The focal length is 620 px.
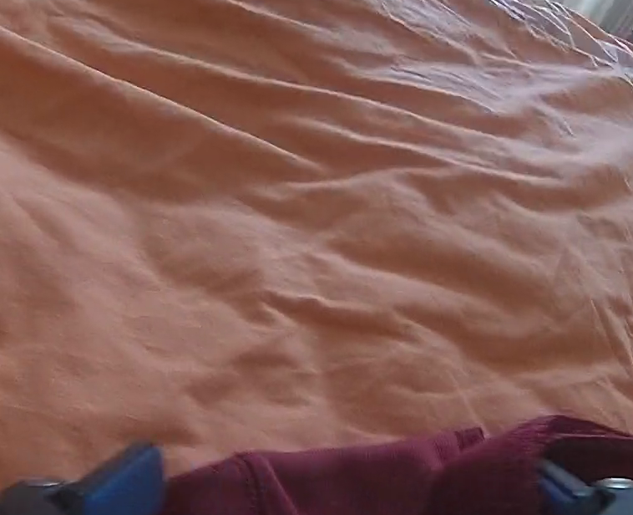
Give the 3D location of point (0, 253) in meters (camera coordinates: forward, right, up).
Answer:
(0.213, -0.118, 0.003)

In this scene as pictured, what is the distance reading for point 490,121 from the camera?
0.435 metres

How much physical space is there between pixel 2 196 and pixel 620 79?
0.651 metres

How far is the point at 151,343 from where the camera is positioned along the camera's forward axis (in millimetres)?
222

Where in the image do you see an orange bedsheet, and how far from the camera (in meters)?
[240,143], 0.319 meters

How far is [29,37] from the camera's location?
0.311m

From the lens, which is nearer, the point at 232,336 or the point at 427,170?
the point at 232,336

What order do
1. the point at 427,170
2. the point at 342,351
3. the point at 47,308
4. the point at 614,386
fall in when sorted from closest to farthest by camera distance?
the point at 47,308
the point at 342,351
the point at 614,386
the point at 427,170

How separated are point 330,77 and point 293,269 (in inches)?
6.68

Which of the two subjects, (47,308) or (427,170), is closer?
(47,308)

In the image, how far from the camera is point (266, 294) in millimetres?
260

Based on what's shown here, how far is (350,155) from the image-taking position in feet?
1.141

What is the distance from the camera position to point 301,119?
35.3 cm

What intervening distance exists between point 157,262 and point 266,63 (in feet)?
0.586

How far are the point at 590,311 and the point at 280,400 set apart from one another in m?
0.195

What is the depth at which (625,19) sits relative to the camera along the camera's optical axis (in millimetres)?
2334

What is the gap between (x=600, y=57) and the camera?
0.719 m

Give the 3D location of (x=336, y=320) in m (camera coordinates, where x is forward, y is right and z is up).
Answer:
(0.264, 0.009, -0.027)
